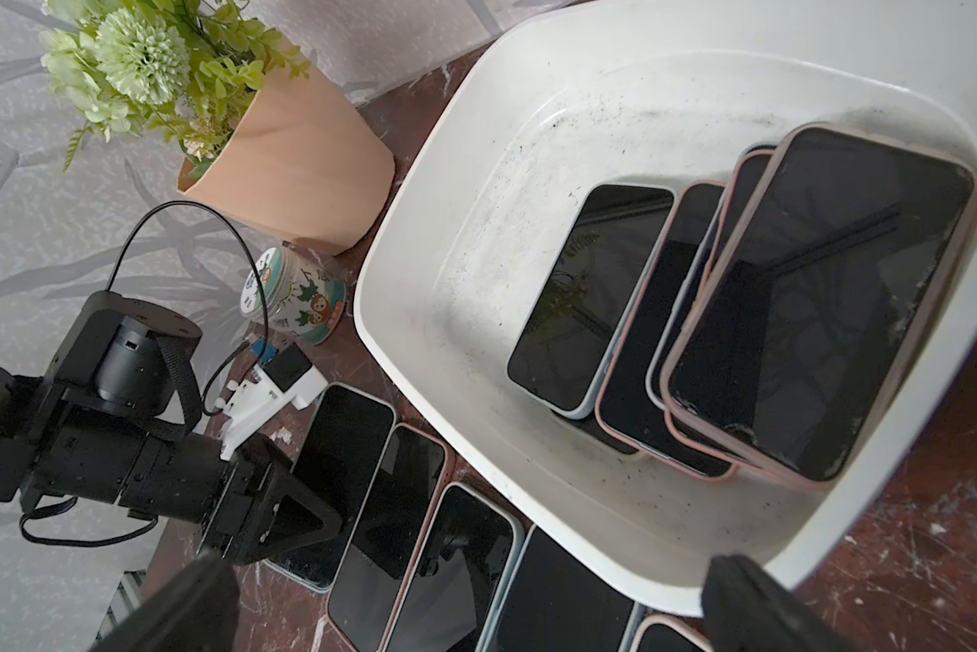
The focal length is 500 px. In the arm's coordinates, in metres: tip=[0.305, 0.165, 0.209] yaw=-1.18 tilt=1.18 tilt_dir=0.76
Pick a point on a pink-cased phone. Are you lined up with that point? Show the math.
Pink-cased phone: pixel (825, 306)
Where the gripper would land if it went straight down: (765, 610)
Gap right in the image ≈ 0.066 m
Gap up in the image ≈ 0.108 m
Image right, in the arm's axes = (cos(yaw), sin(yaw)) = (cos(-1.18), sin(-1.18)) = (0.381, -0.925)
Image up, in the arm's axes = (-sin(yaw), cos(yaw)) = (0.925, 0.381)
Move = gap right × image right + gap up × image up = 0.066 × (0.381, -0.925) + 0.108 × (0.925, 0.381) = (0.125, -0.020) m
Goal = tip + move = (0.305, 0.165) + (0.125, -0.020) = (0.430, 0.145) m
Length of the move = √(0.125² + (-0.020)²) = 0.127 m
Lined up (within 0.02 m)? 0.127 ≥ 0.02, so no
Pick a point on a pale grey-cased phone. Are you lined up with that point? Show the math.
Pale grey-cased phone: pixel (338, 451)
Where the gripper would land if it went straight down: (765, 610)
Gap right in the image ≈ -0.332 m
Gap up in the image ≈ 0.127 m
Image right, in the arm's axes = (cos(yaw), sin(yaw)) = (cos(-1.18), sin(-1.18)) = (0.381, -0.925)
Image up, in the arm's axes = (-sin(yaw), cos(yaw)) = (0.925, 0.381)
Move = gap right × image right + gap up × image up = -0.332 × (0.381, -0.925) + 0.127 × (0.925, 0.381) = (-0.009, 0.355) m
Goal = tip + move = (0.305, 0.165) + (-0.009, 0.355) = (0.296, 0.520) m
Length of the move = √((-0.009)² + 0.355²) = 0.355 m
Lined up (within 0.02 m)? 0.355 ≥ 0.02, so no
